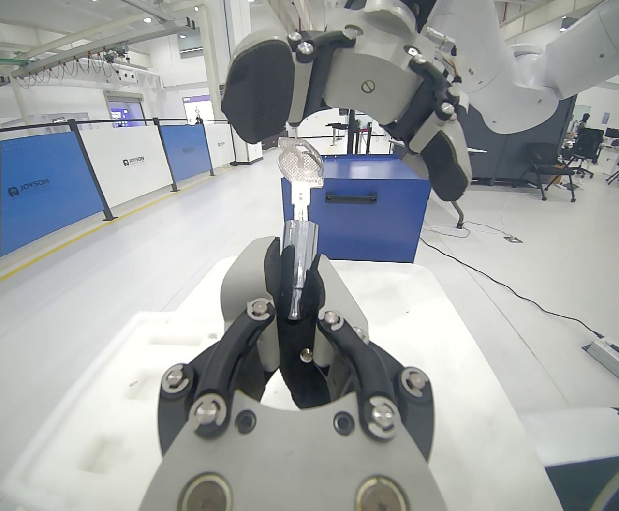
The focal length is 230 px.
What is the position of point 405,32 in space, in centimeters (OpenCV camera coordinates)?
(7.0, -14.6, 13.7)

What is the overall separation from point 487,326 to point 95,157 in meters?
4.132

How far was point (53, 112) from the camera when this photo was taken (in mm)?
3769

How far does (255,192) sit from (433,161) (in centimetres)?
380.1

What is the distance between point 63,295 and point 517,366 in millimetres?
2786

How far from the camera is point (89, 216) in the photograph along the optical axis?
2.698 metres

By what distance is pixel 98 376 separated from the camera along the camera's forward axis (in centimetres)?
32.5

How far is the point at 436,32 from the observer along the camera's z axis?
0.172m

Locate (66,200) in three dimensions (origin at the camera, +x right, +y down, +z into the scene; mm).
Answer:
(-2586, -675, 2447)

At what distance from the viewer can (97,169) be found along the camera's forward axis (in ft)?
8.917

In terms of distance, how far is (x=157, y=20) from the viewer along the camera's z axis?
4023mm

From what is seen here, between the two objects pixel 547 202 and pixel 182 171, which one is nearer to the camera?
pixel 547 202

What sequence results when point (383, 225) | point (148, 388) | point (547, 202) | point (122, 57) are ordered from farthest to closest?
point (122, 57), point (547, 202), point (383, 225), point (148, 388)

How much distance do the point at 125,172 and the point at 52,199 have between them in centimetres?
101.9

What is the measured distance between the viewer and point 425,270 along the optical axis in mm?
606

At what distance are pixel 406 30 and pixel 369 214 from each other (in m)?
0.534

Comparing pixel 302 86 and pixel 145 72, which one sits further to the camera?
pixel 145 72

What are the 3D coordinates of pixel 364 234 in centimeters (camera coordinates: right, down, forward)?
(20.3, -7.5, 68.3)

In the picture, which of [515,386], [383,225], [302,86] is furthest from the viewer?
[515,386]

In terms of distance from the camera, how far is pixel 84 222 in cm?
269.5

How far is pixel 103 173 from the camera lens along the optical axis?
2.806m

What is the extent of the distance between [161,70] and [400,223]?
7.290 meters

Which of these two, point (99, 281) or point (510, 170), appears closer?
point (99, 281)
